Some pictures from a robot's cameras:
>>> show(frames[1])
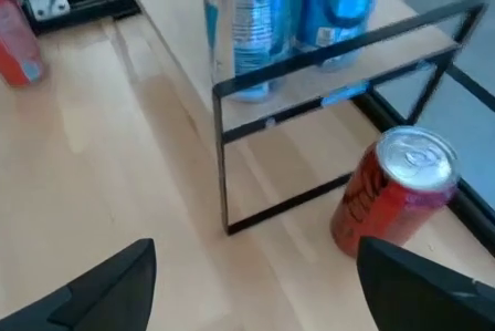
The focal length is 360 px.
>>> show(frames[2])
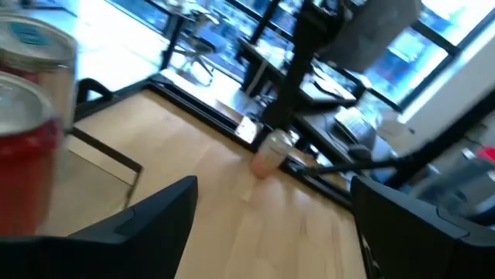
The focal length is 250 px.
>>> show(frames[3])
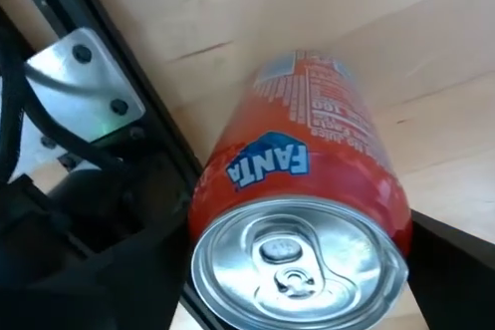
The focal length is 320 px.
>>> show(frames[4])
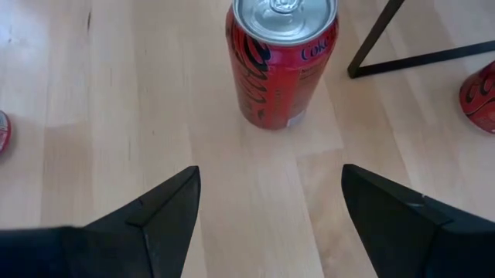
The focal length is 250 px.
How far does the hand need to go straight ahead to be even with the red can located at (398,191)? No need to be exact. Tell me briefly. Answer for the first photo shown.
Close to 13 cm.
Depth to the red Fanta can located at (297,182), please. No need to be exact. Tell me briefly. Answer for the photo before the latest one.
Roughly 8 cm from the viewpoint.
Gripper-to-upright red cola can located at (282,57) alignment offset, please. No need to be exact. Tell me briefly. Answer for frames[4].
1 cm right and 5 cm up.
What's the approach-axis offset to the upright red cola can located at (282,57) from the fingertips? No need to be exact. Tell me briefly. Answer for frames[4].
Around 4 cm forward.
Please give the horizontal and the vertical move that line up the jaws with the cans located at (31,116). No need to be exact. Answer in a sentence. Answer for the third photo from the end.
Shift it 12 cm left and 2 cm up.
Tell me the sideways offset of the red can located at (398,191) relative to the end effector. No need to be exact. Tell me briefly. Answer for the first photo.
About 11 cm right, I think.
